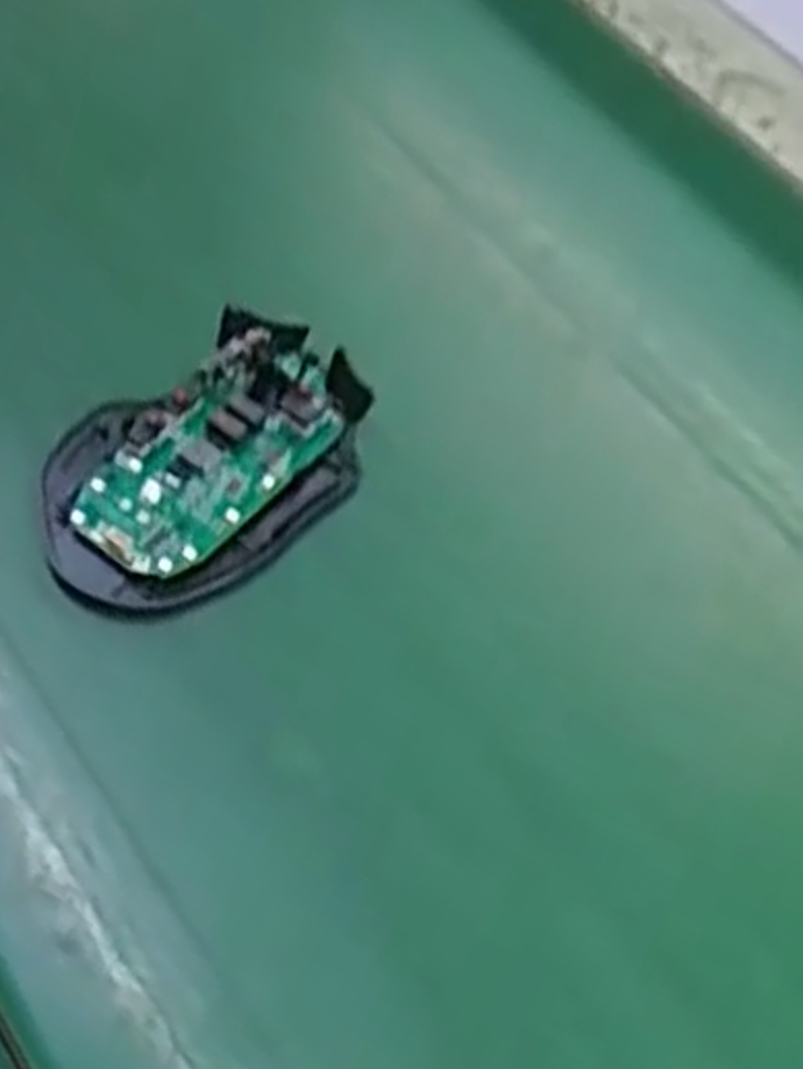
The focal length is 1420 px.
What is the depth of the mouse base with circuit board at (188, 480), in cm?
43.7
